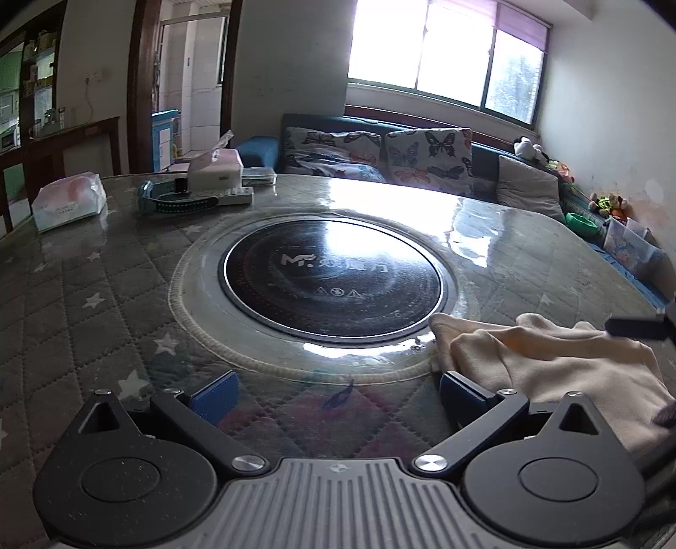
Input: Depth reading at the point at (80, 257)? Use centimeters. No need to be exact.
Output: The point at (80, 257) sits about 27 cm away.
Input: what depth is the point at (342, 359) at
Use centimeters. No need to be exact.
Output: Somewhere near 22 cm.
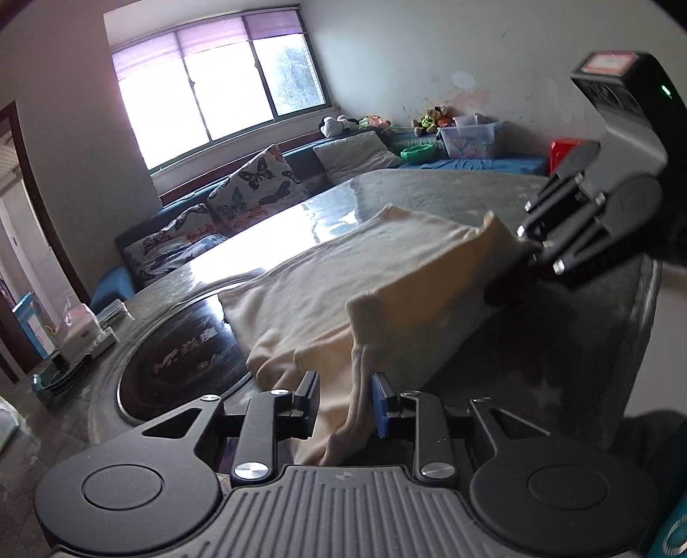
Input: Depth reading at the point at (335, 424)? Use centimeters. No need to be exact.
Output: The point at (335, 424) sits about 17 cm away.
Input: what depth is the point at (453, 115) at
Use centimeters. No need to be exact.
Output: Somewhere near 206 cm.
